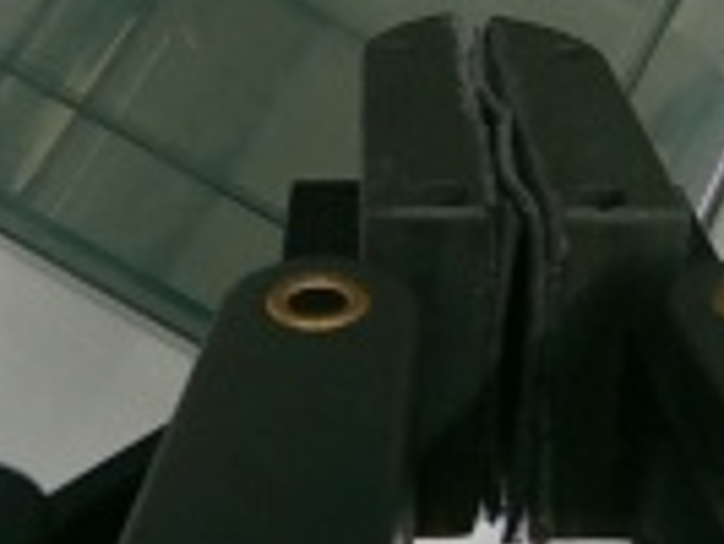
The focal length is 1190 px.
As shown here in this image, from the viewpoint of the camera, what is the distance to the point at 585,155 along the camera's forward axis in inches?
3.57

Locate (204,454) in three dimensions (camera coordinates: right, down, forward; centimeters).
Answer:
(-0.9, 1.0, 6.6)

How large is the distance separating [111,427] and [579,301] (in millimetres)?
79

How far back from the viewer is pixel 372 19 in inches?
6.29

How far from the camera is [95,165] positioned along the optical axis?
0.495ft

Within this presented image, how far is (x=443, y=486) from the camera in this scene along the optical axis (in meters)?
0.090

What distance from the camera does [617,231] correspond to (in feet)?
0.274

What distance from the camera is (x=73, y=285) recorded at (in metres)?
0.147

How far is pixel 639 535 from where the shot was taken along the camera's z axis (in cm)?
8.9

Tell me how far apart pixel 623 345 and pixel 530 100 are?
24 millimetres

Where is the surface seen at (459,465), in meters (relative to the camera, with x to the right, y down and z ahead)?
(0.007, 0.014, 0.090)

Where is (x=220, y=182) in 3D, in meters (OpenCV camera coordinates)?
(-0.018, -0.012, 0.153)

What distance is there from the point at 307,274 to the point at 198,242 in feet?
0.231

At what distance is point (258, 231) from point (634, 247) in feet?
0.247

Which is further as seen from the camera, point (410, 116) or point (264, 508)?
point (410, 116)

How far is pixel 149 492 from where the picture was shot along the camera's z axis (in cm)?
6.3

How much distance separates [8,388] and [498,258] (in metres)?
0.081

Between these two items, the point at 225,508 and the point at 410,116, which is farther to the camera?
the point at 410,116

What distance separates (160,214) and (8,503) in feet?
0.288

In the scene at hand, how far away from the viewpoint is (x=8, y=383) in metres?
0.146

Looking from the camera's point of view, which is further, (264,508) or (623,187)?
(623,187)
